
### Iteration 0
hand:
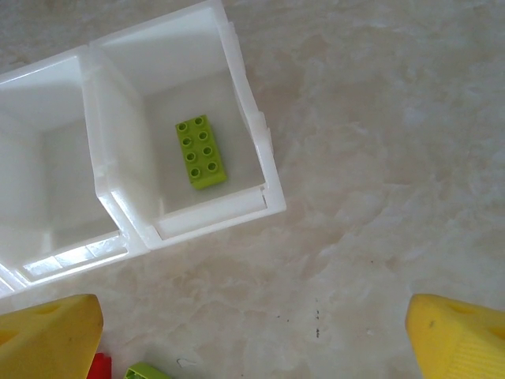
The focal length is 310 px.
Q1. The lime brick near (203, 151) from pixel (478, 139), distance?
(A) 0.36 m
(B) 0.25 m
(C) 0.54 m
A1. B


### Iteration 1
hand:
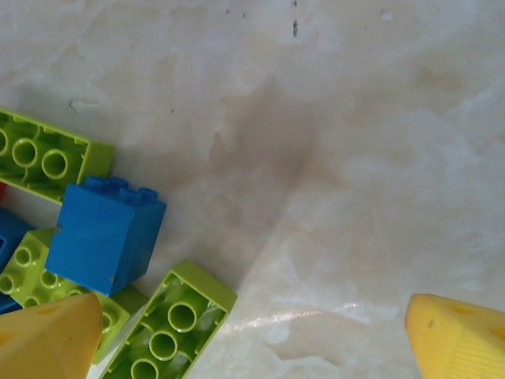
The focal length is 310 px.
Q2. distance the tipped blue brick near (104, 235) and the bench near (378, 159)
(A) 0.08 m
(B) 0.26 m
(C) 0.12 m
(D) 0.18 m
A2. C

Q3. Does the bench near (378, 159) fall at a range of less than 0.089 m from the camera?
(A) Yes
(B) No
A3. B

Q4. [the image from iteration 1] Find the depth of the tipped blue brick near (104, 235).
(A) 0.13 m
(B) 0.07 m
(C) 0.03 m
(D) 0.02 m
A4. A


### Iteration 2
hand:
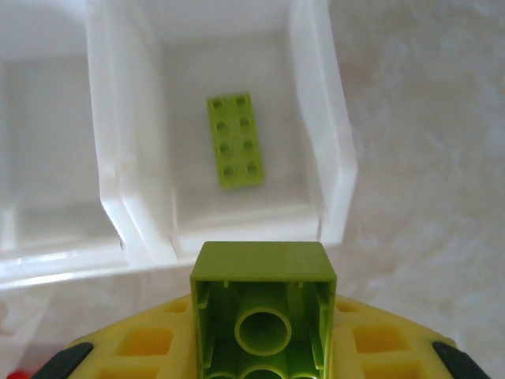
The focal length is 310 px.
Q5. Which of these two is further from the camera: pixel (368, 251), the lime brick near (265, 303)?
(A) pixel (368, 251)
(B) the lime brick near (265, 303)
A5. A

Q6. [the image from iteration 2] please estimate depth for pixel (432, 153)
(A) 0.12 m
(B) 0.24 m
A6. B

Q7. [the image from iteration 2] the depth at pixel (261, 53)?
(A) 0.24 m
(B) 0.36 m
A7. A

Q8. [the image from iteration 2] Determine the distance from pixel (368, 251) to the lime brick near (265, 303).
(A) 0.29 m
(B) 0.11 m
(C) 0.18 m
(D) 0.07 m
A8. C

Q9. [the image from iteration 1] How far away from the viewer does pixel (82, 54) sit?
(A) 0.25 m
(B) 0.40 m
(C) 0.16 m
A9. C

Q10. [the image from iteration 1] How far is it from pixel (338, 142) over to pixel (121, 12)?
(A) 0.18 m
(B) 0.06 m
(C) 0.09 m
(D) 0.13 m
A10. D

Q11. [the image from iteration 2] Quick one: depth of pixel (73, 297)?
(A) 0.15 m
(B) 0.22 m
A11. B

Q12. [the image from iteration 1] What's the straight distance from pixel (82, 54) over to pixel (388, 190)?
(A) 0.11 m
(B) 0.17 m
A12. B

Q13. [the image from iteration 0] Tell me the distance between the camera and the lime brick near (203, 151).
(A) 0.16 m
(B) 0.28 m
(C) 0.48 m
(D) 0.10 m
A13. B

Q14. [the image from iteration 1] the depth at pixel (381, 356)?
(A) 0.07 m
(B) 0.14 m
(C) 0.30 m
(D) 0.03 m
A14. B

